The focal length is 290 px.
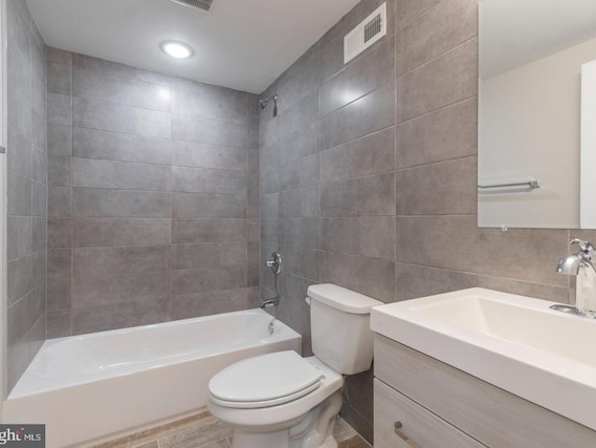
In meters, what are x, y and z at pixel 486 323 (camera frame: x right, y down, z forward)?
(0.62, 0.33, 0.92)

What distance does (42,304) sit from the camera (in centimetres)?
205

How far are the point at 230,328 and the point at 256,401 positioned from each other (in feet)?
4.91

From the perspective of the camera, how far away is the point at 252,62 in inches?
89.7

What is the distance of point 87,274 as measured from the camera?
88.2 inches

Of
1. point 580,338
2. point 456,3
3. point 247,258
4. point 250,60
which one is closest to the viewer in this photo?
point 580,338

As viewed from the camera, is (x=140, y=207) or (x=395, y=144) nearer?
(x=395, y=144)

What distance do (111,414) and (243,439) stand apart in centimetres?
85

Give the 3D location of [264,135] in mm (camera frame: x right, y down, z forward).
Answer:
(-314, -833, 2749)

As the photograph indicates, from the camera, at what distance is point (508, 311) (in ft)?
2.86

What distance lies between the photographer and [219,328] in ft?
8.53

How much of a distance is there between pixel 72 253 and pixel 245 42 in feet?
6.48

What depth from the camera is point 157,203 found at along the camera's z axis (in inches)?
96.2

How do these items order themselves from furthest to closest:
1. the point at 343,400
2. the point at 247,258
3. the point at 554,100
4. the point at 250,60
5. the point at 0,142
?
the point at 247,258 > the point at 250,60 > the point at 343,400 > the point at 0,142 > the point at 554,100

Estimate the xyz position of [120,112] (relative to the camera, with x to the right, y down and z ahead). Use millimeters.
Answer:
(-1389, -874, 2324)

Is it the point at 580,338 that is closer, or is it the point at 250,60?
the point at 580,338

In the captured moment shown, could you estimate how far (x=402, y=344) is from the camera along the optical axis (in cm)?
77

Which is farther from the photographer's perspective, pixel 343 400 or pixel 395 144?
pixel 343 400

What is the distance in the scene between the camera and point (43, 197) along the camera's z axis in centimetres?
205

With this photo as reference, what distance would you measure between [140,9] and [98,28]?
41 cm

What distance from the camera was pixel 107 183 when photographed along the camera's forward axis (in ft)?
7.51

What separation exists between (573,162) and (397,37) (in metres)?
0.95

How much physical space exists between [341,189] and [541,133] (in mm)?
992
